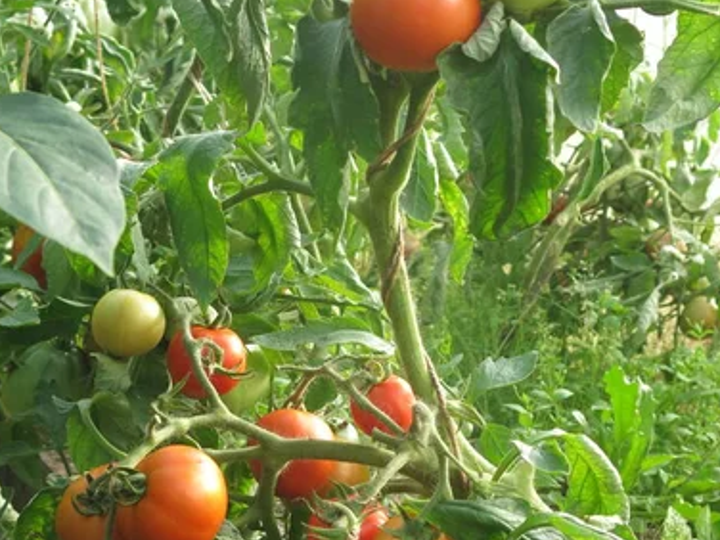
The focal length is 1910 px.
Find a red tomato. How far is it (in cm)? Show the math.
Location: (412, 8)
Edge pixels: (351, 12), (479, 4)
Span in pixels = sqrt((479 - 351)^2 + (12 - 4)^2) = 128 px
Actual span: about 6.6 cm
Depth = focal length * actual span / span in pixels = 1910 * 6.6 / 128 = 98.5 cm
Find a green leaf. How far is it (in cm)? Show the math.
Location: (506, 131)
Edge pixels: (510, 22), (514, 232)
Span in pixels = sqrt((514 - 510)^2 + (232 - 22)^2) = 210 px
Actual span: about 11.1 cm
Depth = focal length * actual span / span in pixels = 1910 * 11.1 / 210 = 101.0 cm
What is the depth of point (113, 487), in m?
1.080
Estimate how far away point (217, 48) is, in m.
1.115
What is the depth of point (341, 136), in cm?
106.7
